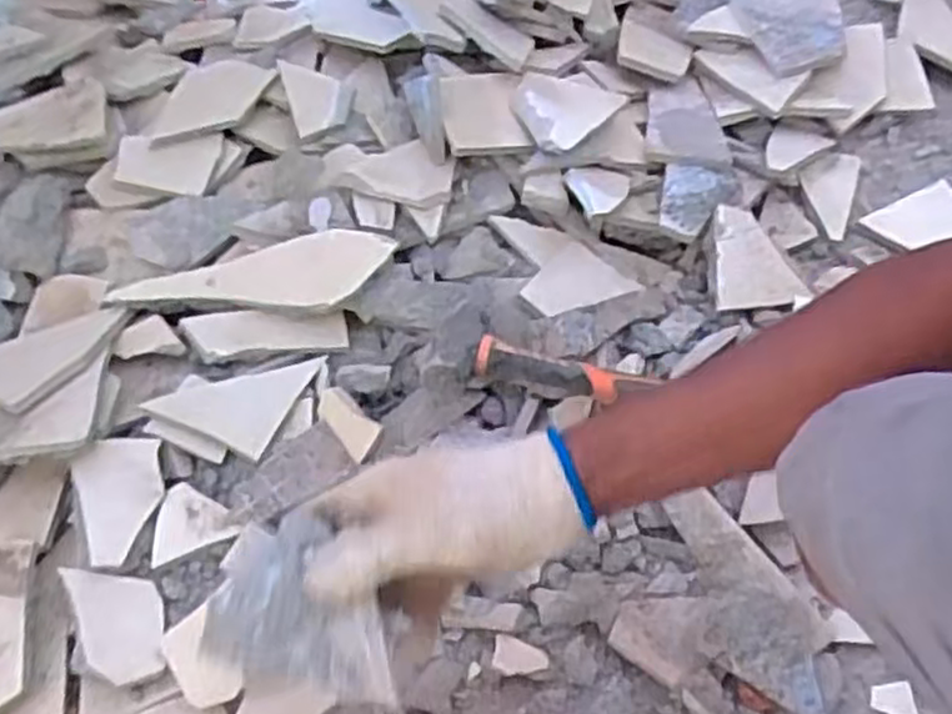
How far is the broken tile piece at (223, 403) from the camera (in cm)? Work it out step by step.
Edges: (141, 404), (324, 364)
Actual size ≈ 15.6 cm
Size in pixels = √((324 − 141)² + (404 − 364)²) = 187 px
Focal length ≈ 880 px
Distance = focal length × actual size / size in pixels = 880 × 15.6 / 187 = 73.4 cm
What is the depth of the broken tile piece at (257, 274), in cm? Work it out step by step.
Edges: (105, 301), (396, 243)
Actual size ≈ 25.2 cm
Size in pixels = √((396 − 105)² + (301 − 243)²) = 297 px
Distance = focal length × actual size / size in pixels = 880 × 25.2 / 297 = 74.7 cm
